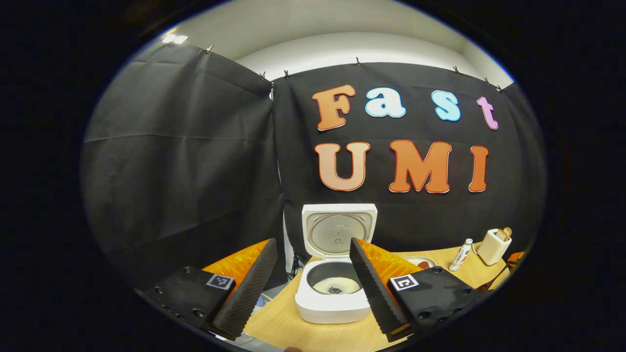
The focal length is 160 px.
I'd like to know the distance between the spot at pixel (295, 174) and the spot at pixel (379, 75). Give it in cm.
98.1
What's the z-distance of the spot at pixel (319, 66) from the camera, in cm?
92.6
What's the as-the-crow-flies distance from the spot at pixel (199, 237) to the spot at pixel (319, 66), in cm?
145.7
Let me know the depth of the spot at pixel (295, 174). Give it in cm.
107.6
